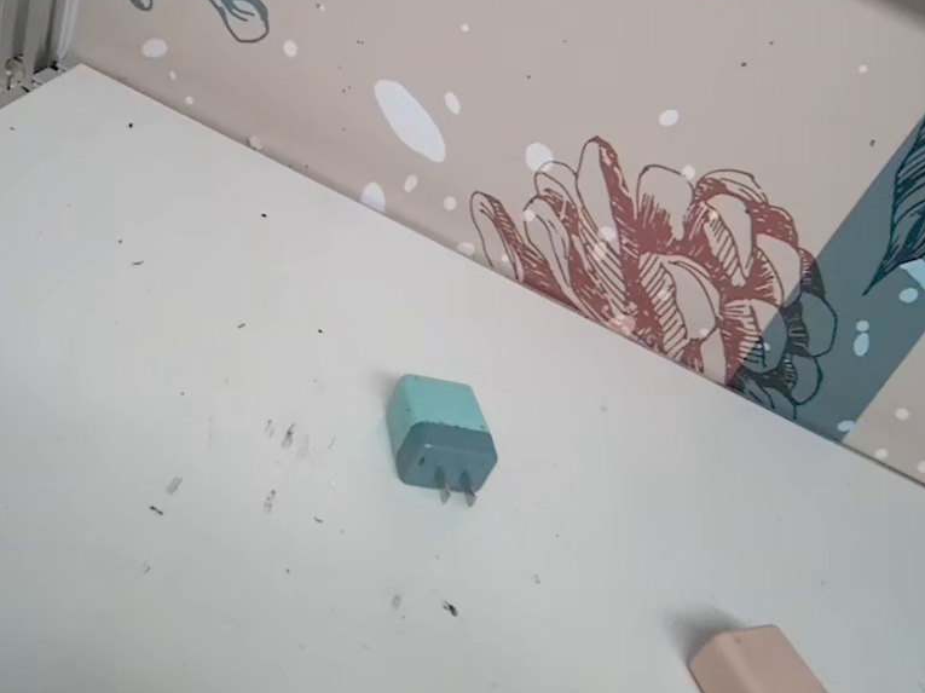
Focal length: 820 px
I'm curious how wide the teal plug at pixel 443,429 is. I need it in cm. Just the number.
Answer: 5.0
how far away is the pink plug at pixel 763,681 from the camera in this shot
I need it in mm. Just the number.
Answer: 324
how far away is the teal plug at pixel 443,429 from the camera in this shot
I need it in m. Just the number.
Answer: 0.369
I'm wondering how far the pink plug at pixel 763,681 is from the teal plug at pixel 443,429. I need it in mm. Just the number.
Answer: 156
